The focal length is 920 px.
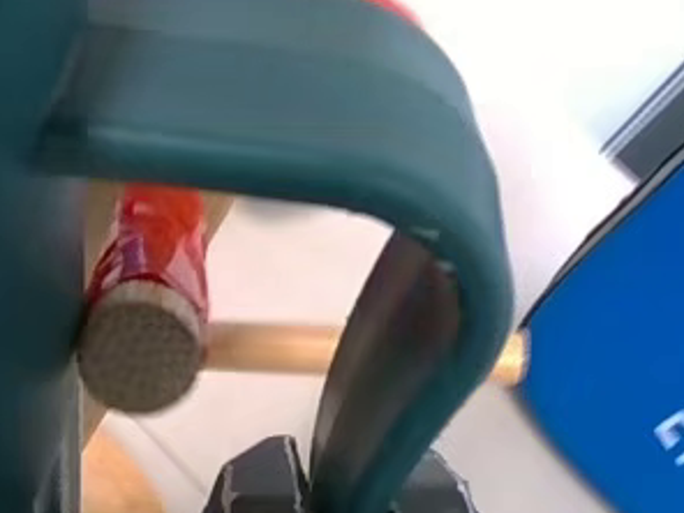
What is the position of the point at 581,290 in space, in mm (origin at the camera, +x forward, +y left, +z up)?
(349, -87, -13)

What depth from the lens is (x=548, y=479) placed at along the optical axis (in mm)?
364

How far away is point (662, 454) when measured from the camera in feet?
1.124

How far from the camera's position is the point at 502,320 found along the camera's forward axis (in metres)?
0.061

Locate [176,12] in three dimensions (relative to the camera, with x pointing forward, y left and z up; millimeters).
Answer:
(63, 11, 17)

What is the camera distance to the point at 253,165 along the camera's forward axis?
0.182ft

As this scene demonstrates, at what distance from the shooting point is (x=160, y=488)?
0.275 meters

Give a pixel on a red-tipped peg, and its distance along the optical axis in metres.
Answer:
[144,308], 0.073 metres

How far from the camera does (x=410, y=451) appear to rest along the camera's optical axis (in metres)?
0.067

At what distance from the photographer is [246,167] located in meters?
0.056

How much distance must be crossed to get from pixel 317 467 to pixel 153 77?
3.8cm

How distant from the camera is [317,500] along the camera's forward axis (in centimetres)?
7.6
